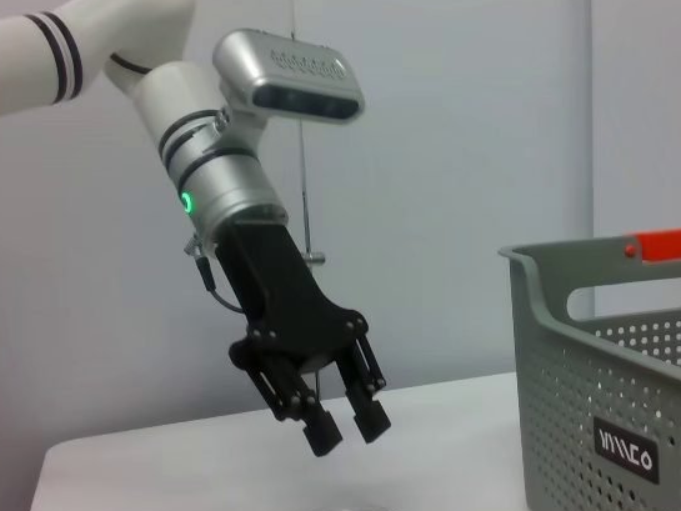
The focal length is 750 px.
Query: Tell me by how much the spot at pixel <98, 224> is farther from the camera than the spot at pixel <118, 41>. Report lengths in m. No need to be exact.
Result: 0.30 metres
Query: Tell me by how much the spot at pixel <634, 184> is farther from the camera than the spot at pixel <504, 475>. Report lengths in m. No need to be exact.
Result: 0.20 metres
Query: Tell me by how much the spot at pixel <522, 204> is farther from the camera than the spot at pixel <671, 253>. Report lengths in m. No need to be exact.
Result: 0.32 metres
